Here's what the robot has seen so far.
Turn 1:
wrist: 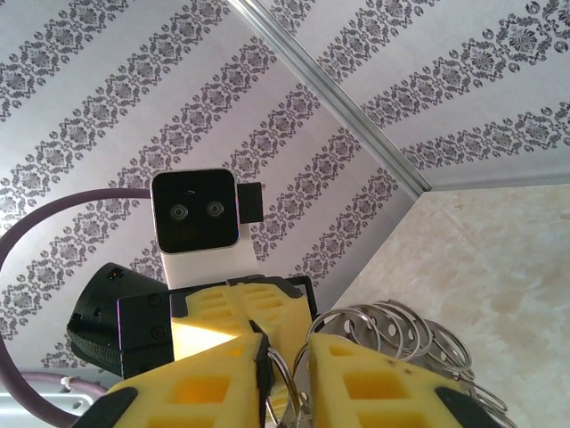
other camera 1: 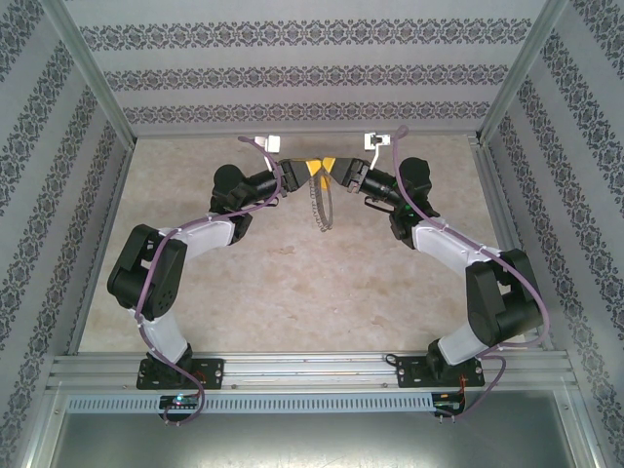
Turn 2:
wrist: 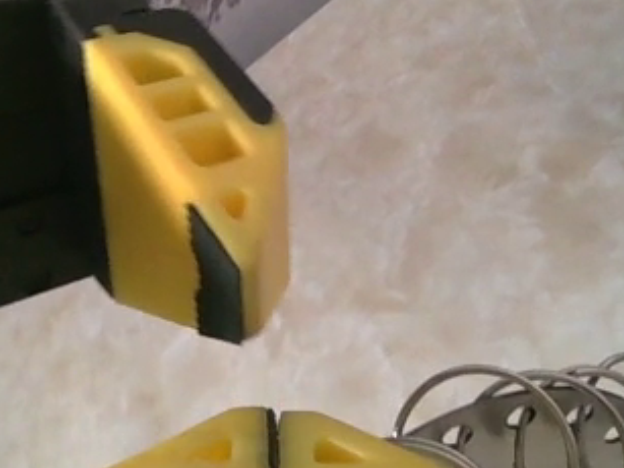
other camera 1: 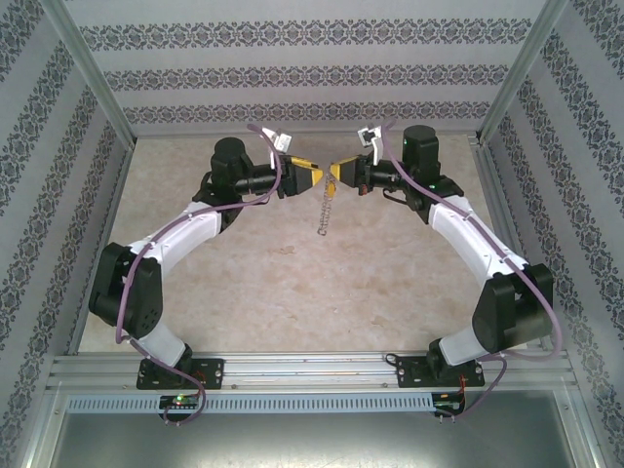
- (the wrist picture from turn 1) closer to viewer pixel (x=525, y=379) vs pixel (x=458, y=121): Pixel (x=525, y=379)
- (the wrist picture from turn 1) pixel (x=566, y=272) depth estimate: 39 centimeters
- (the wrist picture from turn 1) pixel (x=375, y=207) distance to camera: 83 centimeters
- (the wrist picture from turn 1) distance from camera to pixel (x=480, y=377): 39 centimeters
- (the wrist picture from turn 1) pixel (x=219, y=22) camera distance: 72 centimeters
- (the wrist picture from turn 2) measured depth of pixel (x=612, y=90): 52 centimeters
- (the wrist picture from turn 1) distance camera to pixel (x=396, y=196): 84 centimeters
